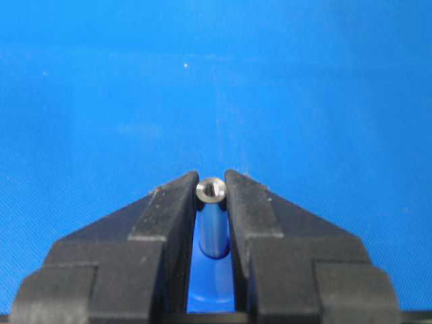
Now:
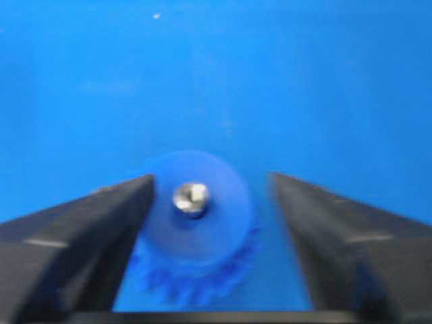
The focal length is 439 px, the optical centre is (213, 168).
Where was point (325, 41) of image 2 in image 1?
[323, 97]
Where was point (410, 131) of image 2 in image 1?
[400, 182]
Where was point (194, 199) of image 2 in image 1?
moved
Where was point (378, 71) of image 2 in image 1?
[371, 126]
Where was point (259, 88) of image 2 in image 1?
[262, 138]
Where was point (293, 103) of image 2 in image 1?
[293, 153]
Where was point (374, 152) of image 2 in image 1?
[367, 201]
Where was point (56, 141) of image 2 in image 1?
[74, 182]
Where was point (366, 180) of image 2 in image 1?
[360, 227]
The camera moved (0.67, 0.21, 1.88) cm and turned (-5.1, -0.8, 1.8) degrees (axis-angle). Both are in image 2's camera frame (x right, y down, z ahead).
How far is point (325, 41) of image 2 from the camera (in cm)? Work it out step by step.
Same point in image 1: (323, 97)
Lens distortion: small
Without the rotation = (323, 97) rotated by (5.1, 0.8, -1.8) degrees = (329, 52)
Shift in y = 52 - 41 = 11 px
Pixels from centre = 52 - 168 = -116 px
Depth = (focal length · move down - pixels from centre · move ahead) / shift = (439 · 0.21 - (-116) · 1.88) / 11 = (92.19 - (-218.08)) / 11 = 310.27 / 11 = 28.2 cm
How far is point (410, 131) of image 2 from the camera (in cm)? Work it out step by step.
Same point in image 1: (400, 182)
Lens distortion: small
Without the rotation = (400, 182) rotated by (5.1, 0.8, -1.8) degrees = (407, 137)
Shift in y = 137 - 131 = 6 px, too small to triangulate
Estimated depth ≈ 25.6 cm
